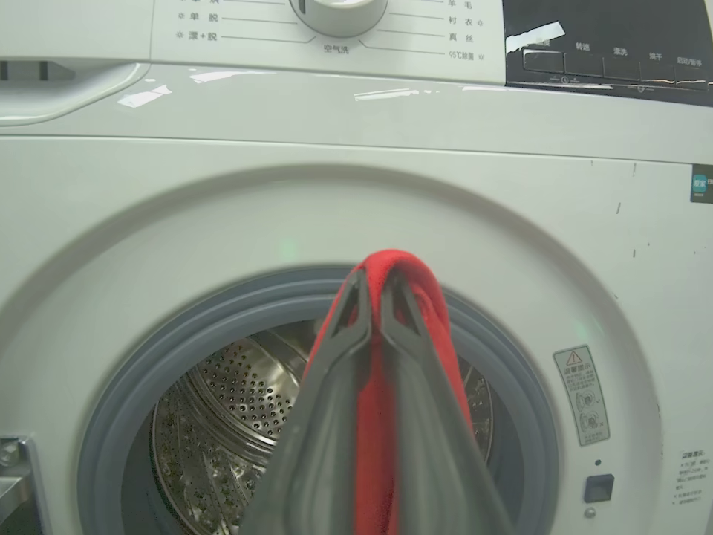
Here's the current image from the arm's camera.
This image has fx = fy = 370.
the point at (563, 429) distance to camera	0.266 m
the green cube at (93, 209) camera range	green cube not visible
washing machine (x, y)	(132, 222)
